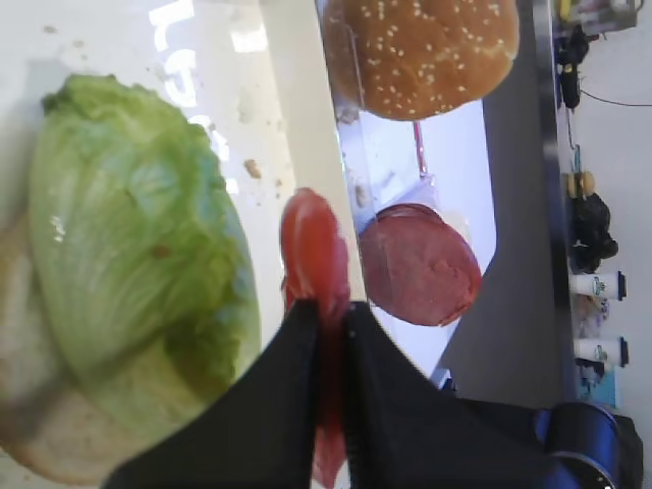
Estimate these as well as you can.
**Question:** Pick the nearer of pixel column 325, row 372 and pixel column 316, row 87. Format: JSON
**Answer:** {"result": "pixel column 325, row 372"}

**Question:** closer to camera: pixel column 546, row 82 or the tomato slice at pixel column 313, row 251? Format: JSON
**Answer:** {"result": "tomato slice at pixel column 313, row 251"}

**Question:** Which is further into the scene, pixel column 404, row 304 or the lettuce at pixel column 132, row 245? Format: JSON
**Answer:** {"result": "pixel column 404, row 304"}

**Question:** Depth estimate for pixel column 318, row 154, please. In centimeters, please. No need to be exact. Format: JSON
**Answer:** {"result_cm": 24}

